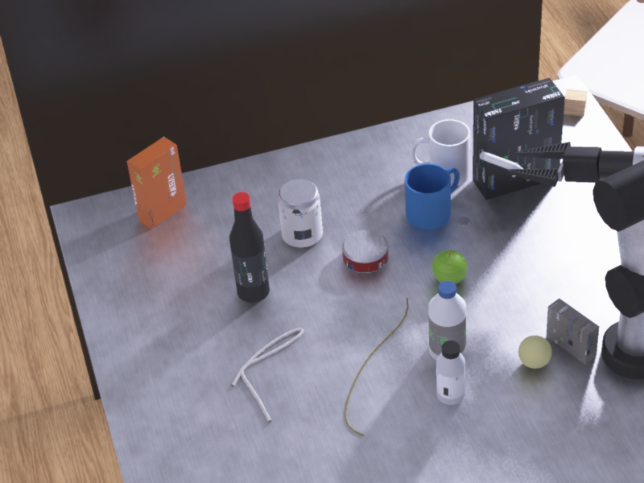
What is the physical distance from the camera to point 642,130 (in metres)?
4.260

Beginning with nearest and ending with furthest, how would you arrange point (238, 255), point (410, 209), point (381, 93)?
1. point (238, 255)
2. point (410, 209)
3. point (381, 93)

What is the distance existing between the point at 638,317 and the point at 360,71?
101.0 cm

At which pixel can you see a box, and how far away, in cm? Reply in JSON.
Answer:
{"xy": [572, 331], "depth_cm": 254.4}

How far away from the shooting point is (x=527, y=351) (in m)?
2.533

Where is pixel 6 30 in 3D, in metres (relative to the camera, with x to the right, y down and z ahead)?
(-0.608, -0.408, 2.895)

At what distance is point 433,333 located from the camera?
2.552m

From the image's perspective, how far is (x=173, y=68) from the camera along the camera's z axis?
3075 mm

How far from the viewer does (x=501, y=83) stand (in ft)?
11.075

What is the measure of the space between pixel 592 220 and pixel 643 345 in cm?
37.5

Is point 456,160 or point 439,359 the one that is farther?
point 456,160

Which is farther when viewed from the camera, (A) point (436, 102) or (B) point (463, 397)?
(A) point (436, 102)

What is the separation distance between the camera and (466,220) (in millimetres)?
2835

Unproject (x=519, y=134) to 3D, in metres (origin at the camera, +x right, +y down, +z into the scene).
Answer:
(0.367, -0.198, 2.788)

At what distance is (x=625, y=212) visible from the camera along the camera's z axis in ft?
7.613

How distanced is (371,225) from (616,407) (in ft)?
1.997

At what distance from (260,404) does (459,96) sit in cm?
109.9

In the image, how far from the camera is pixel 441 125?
289.0 centimetres
